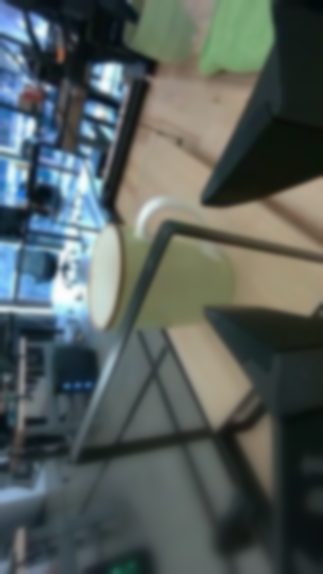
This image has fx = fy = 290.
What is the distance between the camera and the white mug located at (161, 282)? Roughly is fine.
Around 24 centimeters.

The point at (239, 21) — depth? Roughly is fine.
Around 36 centimeters.

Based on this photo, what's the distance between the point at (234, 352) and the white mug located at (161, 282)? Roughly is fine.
Around 16 centimeters.

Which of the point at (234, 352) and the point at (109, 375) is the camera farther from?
The point at (109, 375).

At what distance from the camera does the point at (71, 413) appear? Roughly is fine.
Around 335 centimeters.

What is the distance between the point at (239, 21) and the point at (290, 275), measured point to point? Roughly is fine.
Around 35 centimeters.

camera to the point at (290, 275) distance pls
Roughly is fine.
Around 23 centimeters.

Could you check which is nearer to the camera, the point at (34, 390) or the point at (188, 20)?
The point at (188, 20).

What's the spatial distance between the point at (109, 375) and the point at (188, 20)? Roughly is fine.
Around 57 centimeters.

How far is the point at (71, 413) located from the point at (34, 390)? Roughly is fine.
Around 53 centimeters.

